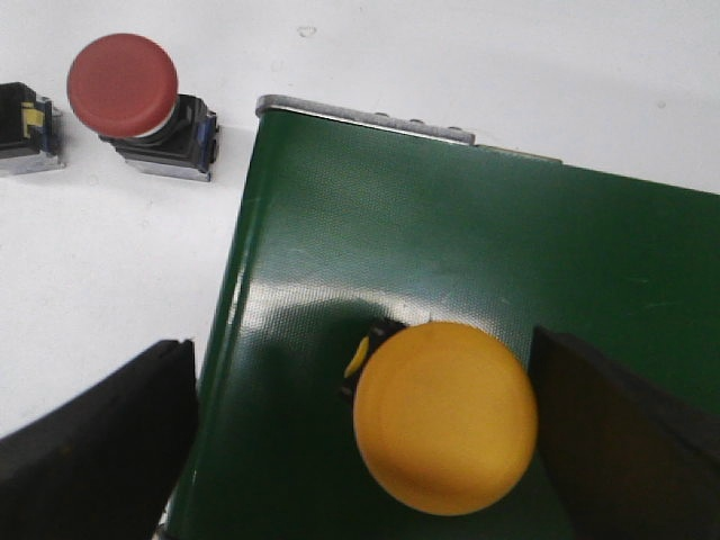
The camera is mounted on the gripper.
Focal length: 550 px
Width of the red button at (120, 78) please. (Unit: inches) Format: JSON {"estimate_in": 1.5}
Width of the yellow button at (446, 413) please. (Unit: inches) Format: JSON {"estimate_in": 1.5}
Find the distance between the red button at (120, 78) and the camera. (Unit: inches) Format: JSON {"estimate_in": 7.6}
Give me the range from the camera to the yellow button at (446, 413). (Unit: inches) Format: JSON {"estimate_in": 4.4}
